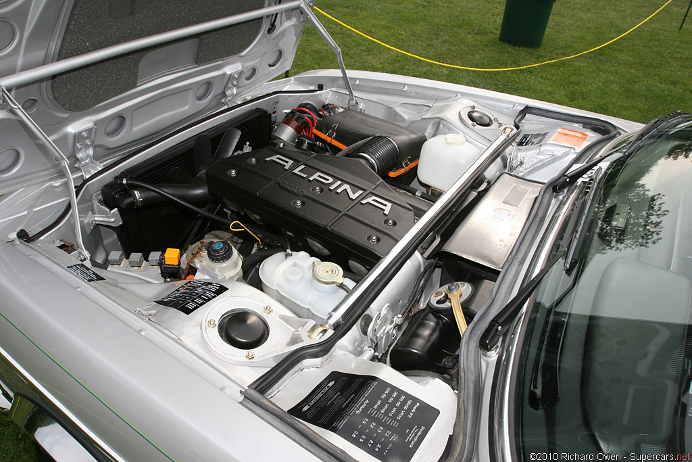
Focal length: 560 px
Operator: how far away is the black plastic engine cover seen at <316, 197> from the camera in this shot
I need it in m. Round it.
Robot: 1.47
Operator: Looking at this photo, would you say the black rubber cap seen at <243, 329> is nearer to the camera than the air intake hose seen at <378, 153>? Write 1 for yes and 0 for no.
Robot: 1
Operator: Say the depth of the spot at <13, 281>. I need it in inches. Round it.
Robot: 47
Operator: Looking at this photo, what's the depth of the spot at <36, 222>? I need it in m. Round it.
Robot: 1.40
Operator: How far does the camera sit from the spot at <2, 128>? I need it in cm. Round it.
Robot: 129
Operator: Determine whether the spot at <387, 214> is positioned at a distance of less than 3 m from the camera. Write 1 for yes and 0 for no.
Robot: 1
